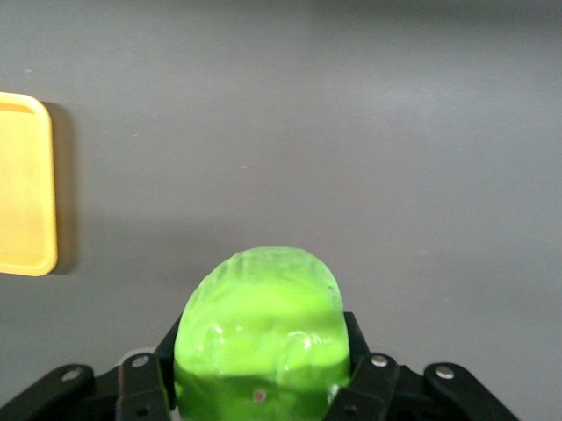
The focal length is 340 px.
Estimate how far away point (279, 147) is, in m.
0.477
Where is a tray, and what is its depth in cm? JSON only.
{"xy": [28, 221], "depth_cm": 51.8}
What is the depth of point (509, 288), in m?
0.502
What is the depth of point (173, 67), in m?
0.462
